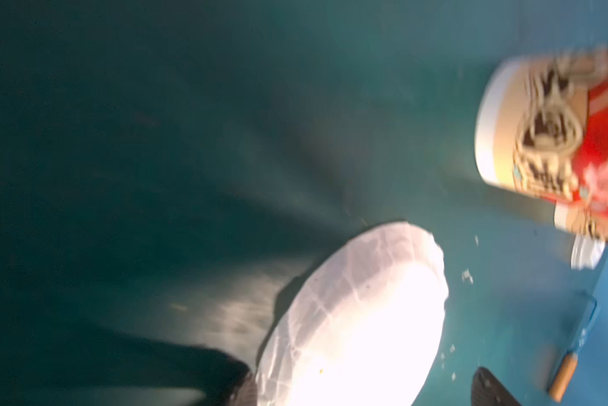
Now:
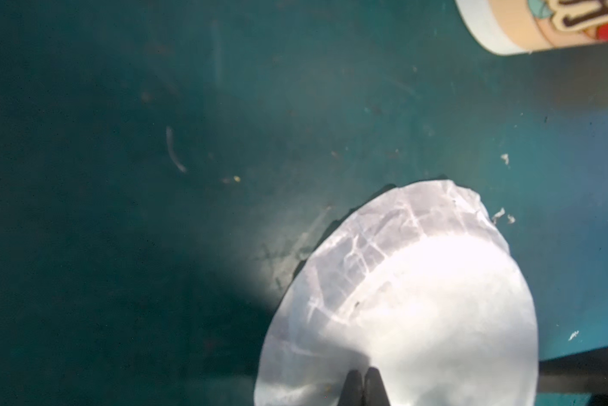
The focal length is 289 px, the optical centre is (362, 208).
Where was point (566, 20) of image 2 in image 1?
[528, 186]
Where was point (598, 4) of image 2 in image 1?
[544, 188]
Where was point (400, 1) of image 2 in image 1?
[453, 145]
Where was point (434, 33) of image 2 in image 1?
[462, 163]
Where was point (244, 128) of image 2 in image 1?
[372, 194]
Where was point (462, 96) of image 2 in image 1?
[466, 199]
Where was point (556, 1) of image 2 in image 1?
[526, 177]
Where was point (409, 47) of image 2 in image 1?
[450, 168]
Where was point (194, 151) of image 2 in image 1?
[349, 202]
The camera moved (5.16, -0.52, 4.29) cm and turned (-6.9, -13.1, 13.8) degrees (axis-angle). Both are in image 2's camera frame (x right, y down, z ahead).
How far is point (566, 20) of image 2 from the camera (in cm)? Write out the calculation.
In image 1: (528, 186)
Lens distortion: small, but non-square pixels can throw off triangulation
Estimated depth ≈ 7.1 cm
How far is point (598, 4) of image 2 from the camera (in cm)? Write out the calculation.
In image 1: (544, 188)
Lens distortion: small, but non-square pixels can throw off triangulation
Estimated depth ≈ 6.4 cm
